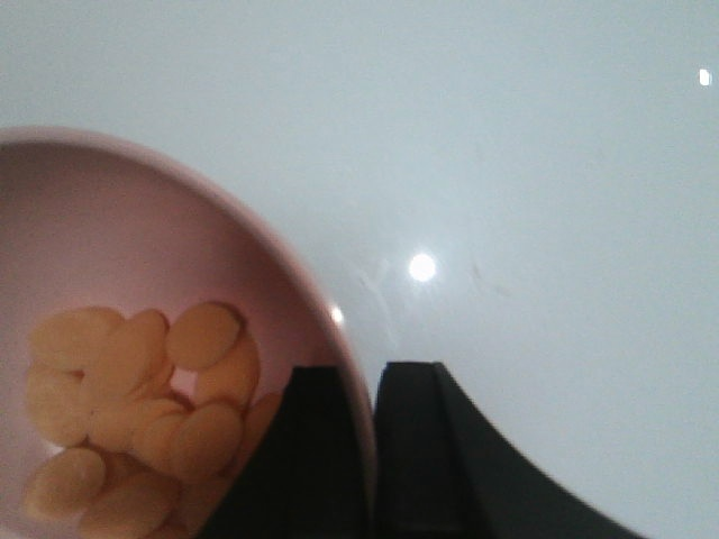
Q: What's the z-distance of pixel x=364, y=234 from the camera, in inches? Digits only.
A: 14.9
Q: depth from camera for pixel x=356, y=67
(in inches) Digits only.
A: 17.9
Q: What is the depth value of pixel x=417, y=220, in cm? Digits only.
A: 38.1
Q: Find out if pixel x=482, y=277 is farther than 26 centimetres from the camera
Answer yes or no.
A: yes
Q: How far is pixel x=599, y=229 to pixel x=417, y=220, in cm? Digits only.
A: 12.0
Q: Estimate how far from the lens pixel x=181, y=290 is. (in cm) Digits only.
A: 15.3
